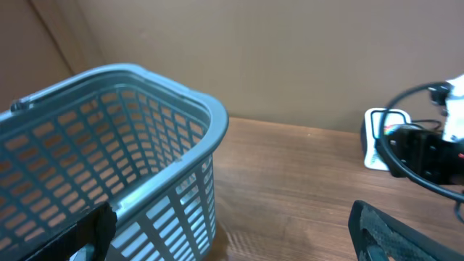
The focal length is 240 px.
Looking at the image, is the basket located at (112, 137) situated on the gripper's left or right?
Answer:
left
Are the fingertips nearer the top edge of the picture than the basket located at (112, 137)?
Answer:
no
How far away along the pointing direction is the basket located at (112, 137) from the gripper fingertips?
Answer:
320 millimetres
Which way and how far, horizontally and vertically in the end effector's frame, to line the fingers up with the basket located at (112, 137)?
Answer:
left by 227 millimetres, then down by 133 millimetres
